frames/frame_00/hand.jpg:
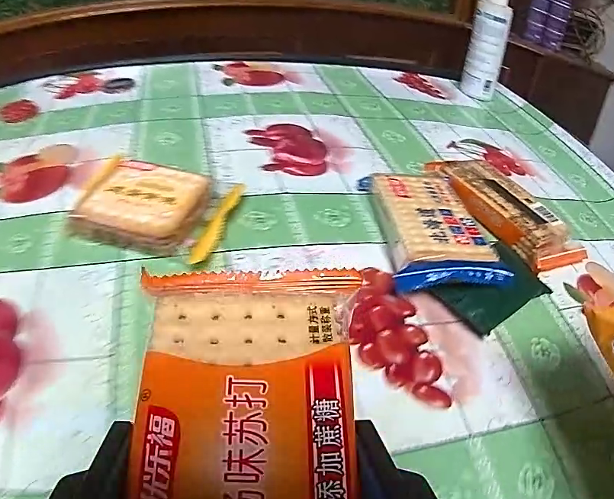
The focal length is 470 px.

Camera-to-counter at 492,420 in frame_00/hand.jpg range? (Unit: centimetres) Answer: 20.1
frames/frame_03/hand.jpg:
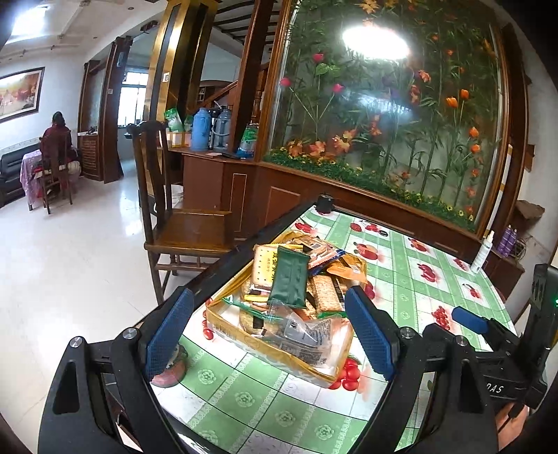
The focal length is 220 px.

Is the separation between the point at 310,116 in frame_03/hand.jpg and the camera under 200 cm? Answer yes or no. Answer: yes
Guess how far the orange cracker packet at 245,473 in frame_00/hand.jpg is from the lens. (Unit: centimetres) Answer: 9.5
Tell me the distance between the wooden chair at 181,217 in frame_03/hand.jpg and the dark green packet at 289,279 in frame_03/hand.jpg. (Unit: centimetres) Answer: 99.0
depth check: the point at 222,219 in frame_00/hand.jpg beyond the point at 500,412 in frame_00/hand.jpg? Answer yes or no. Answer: yes
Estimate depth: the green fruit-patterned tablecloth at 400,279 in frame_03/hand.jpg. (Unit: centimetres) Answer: 44.2
